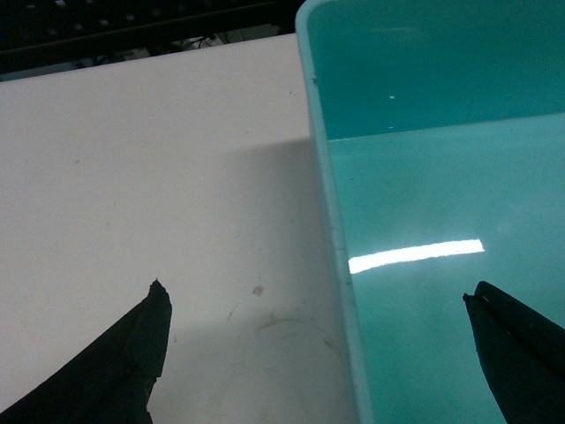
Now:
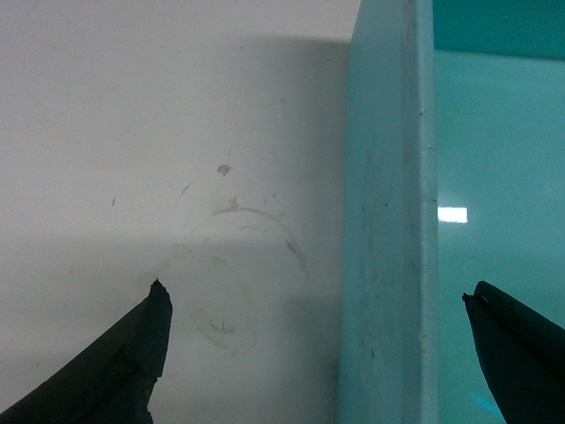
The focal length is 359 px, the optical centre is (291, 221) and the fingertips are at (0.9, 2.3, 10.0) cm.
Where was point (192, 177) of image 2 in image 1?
[234, 303]
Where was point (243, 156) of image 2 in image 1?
[271, 276]
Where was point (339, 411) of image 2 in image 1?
out of view
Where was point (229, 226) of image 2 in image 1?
[273, 338]
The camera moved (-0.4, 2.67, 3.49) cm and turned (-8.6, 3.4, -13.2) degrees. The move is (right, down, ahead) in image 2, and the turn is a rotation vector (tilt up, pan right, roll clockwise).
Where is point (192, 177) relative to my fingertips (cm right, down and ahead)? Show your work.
In image 1: (234, 303)
Lens distortion: small
With the camera's turn undone = (234, 303) rotated by (8.6, -3.4, 13.2) degrees = (202, 232)
Shift in y = 232 - 177 = 55 px
Pixels from centre = 232 - 221 = 11 px
Depth = (focal length * move down - pixels from centre * move ahead) / shift = (359 * 2.67 - 11 * 3.49) / 55 = (958.53 - 38.39) / 55 = 920.14 / 55 = 16.7 cm
Right of the camera = (x - centre x) * depth / focal length = (192 - 291) * 16.7 / 359 = -4.6 cm
Down from the camera = (y - centre y) * depth / focal length = (177 - 221) * 16.7 / 359 = -2.0 cm
Offset = (right, down, depth) - fingertips = (-4.6, -2.0, 16.7) - (0.9, 2.3, 10.0) = (-5.5, -4.3, 6.7) cm
Between the fingers? no
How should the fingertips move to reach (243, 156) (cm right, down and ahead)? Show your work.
In image 1: (271, 276)
Lens distortion: small
With the camera's turn undone = (271, 276) rotated by (8.6, -3.4, 13.2) degrees = (244, 214)
Shift in y = 214 - 156 = 58 px
Pixels from centre = 214 - 221 = -7 px
Depth = (focal length * move down - pixels from centre * move ahead) / shift = (359 * 2.67 - (-7) * 3.49) / 58 = (958.53 - (-24.43)) / 58 = 982.96 / 58 = 16.9 cm
Right of the camera = (x - centre x) * depth / focal length = (243 - 291) * 16.9 / 359 = -2.3 cm
Down from the camera = (y - centre y) * depth / focal length = (156 - 221) * 16.9 / 359 = -3.1 cm
Offset = (right, down, depth) - fingertips = (-2.3, -3.1, 16.9) - (0.9, 2.3, 10.0) = (-3.2, -5.4, 6.9) cm
Between the fingers? no
